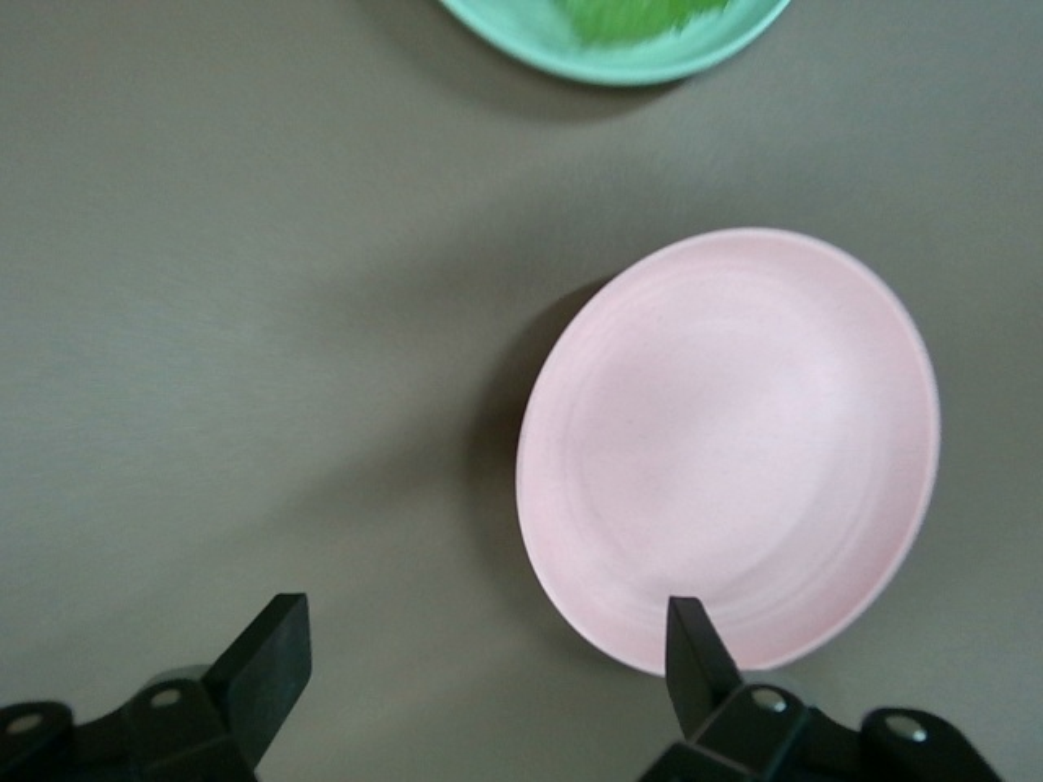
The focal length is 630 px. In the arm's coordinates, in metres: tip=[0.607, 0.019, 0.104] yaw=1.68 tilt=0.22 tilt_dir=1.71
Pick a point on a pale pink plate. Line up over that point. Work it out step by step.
Pale pink plate: at (734, 447)
Where the gripper would land: (445, 522)
Gap right in the image ≈ 0.137 m
Gap up in the image ≈ 0.026 m
Image right, in the arm's axes = (cos(yaw), sin(yaw)) = (cos(1.68), sin(1.68)) = (-0.109, 0.994)
Image up, in the arm's axes = (-sin(yaw), cos(yaw)) = (-0.994, -0.109)
Move = gap right × image right + gap up × image up = 0.137 × (-0.109, 0.994) + 0.026 × (-0.994, -0.109) = (-0.041, 0.133) m
New position = tip + move = (0.607, 0.019) + (-0.041, 0.133) = (0.566, 0.152) m
Distance to move = √((-0.041)² + 0.133²) = 0.139 m
Lined up to begin with (within 0.02 m)? 0.139 ≥ 0.02, so no
